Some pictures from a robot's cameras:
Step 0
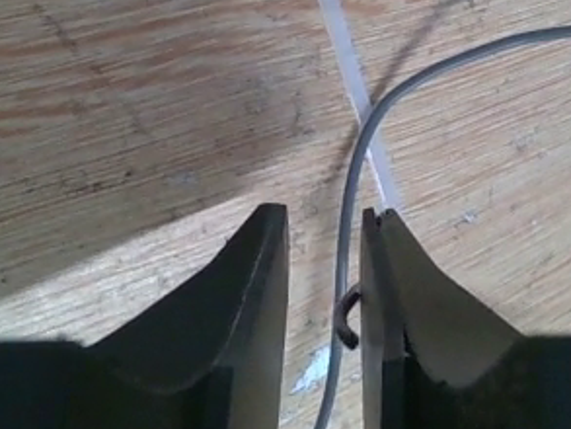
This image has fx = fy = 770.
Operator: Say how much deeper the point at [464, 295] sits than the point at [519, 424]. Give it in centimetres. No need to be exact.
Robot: 6 cm
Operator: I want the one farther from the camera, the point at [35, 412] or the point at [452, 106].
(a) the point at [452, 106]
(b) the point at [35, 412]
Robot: a
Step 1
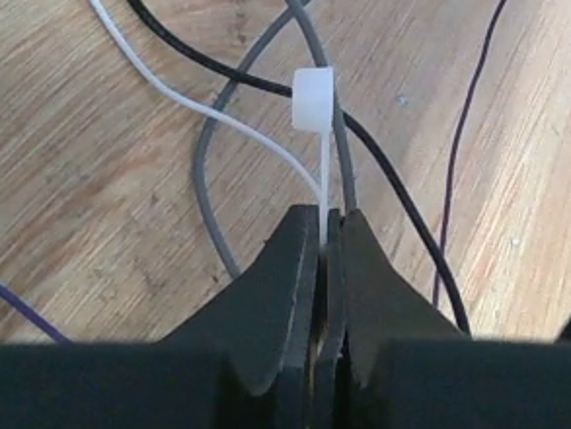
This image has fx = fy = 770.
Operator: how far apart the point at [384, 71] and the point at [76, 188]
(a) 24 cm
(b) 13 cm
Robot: b
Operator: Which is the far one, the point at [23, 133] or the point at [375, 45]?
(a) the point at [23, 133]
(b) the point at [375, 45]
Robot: b
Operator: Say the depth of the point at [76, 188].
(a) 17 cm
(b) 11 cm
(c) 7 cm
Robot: a
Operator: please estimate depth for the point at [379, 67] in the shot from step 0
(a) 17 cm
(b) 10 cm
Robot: a
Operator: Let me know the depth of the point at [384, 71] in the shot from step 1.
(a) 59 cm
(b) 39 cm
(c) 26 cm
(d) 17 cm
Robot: c
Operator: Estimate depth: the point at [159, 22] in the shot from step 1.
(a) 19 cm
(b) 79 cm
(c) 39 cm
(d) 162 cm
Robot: a
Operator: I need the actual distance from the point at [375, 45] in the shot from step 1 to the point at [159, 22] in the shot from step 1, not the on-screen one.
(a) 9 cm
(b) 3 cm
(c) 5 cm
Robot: a
